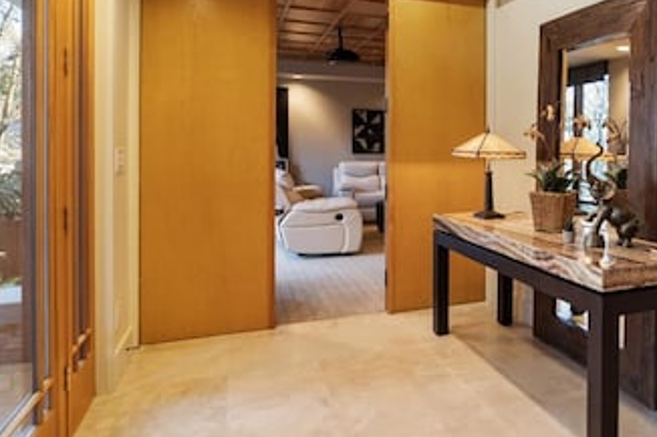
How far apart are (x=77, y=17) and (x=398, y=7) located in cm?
215

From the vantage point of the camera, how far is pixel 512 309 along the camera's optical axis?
364cm

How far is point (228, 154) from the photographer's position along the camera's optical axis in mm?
3742

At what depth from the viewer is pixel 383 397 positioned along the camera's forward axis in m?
2.71

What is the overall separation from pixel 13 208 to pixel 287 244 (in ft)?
14.4

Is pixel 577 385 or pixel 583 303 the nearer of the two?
pixel 583 303

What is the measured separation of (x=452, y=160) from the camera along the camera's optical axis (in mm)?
4045

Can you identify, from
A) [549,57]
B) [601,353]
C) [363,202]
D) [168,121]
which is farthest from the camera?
[363,202]

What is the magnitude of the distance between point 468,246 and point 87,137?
6.53 feet

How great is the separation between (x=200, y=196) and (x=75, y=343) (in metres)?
1.28

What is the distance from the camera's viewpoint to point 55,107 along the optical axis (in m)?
2.30

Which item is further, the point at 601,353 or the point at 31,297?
the point at 31,297

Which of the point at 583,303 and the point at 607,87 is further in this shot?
the point at 607,87

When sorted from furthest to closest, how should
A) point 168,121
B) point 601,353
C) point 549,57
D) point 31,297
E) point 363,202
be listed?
point 363,202, point 168,121, point 549,57, point 31,297, point 601,353

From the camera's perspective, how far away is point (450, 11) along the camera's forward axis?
388 centimetres

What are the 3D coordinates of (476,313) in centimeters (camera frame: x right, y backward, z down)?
(113, -390, 70)

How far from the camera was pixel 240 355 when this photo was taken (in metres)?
3.46

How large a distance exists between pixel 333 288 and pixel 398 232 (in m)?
1.12

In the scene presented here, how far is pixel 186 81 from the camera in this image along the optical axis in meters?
3.63

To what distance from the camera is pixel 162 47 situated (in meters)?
3.59

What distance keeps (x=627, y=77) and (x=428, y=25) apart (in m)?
1.85

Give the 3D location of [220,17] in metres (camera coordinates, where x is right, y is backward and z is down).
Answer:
(-0.67, -3.61, -1.34)

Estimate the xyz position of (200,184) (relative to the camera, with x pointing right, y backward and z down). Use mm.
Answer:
(-775, -3730, -246)
